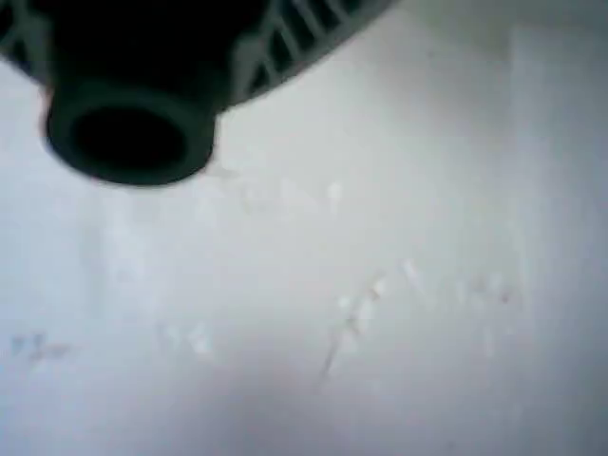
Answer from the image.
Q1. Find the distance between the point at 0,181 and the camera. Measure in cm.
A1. 19.9 centimeters

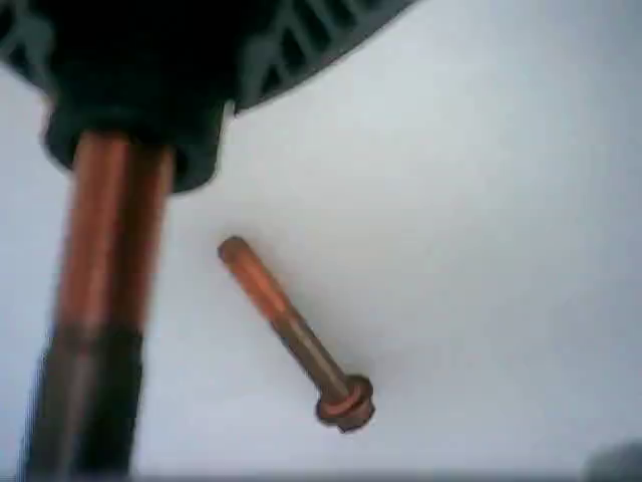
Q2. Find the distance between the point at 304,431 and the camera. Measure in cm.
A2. 22.8 centimeters

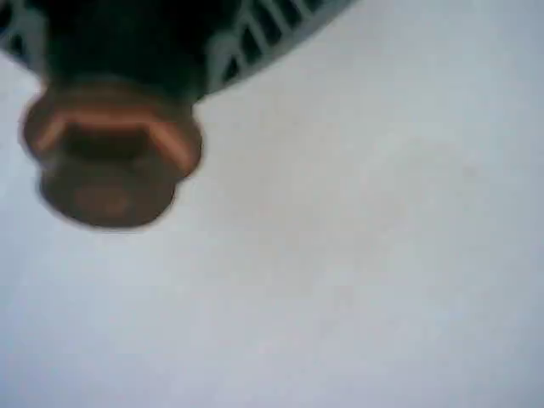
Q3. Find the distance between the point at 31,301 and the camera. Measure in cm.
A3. 22.0 centimeters

